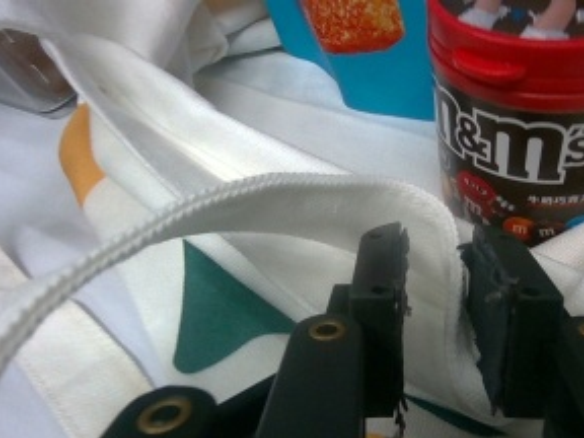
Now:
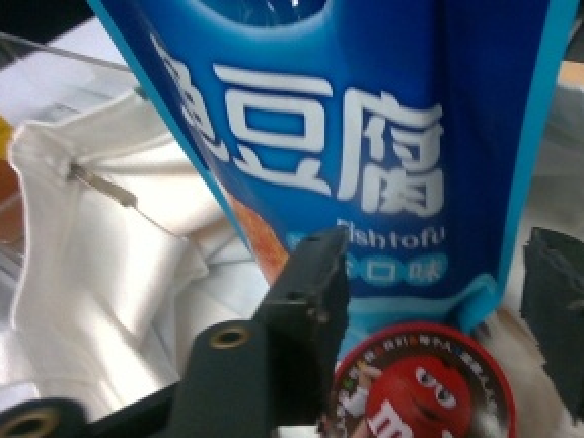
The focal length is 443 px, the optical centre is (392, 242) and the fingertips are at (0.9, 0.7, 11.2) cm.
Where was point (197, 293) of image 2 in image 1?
[216, 81]
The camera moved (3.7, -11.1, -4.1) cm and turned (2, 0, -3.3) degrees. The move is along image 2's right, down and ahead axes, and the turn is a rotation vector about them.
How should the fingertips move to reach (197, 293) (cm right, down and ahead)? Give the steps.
Match in image 1: (216, 81)
Lens distortion: small
With the camera's turn undone = (216, 81) rotated by (-2, 0, 3.3) degrees = (227, 89)
Parallax in y = 89 - 293 = -204 px
Pixels from centre = 89 - 242 = -153 px
Depth = (focal length · move down - pixels from centre · move ahead) / parallax = (443 · (-11.1) - (-153) · (-4.1)) / (-204) = (-4917.3 - 627.3) / (-204) = -5544.6 / (-204) = 27.2 cm
Right of the camera = (x - centre x) · depth / focal length = (197 - 392) · 27.2 / 443 = -12.0 cm
Down from the camera = (y - centre y) · depth / focal length = (293 - 242) · 27.2 / 443 = 3.1 cm
Offset = (right, down, depth) - fingertips = (-12.0, 3.1, 27.2) - (0.9, 0.7, 11.2) = (-12.9, 2.4, 16.0) cm
Would the fingertips close on that exact spot? no
